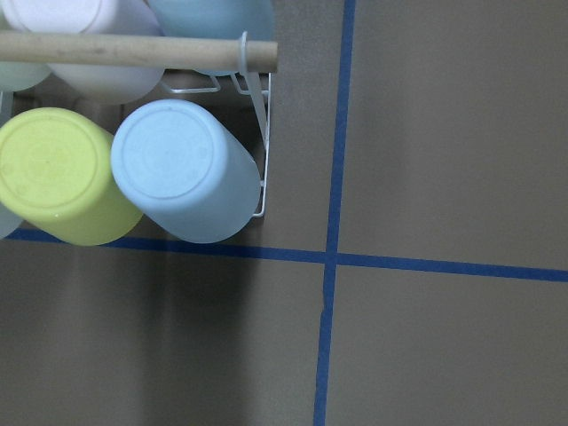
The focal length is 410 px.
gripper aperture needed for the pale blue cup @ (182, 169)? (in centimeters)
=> 5.9
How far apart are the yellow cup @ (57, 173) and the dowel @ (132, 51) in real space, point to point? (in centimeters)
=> 7.0
